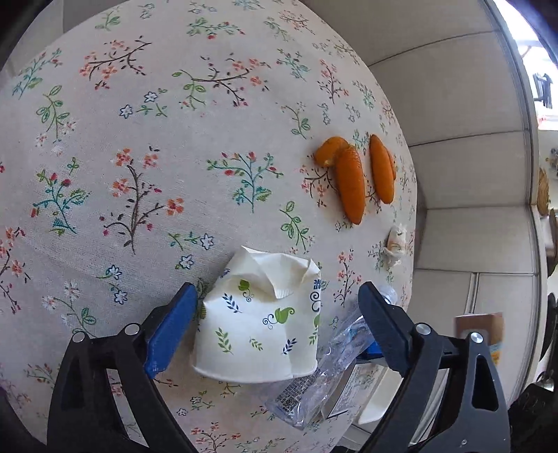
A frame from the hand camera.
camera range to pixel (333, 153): 18 cm
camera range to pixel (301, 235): 18 cm
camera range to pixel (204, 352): 9 cm
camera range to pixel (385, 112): 27 cm
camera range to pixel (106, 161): 9 cm
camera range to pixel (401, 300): 32 cm
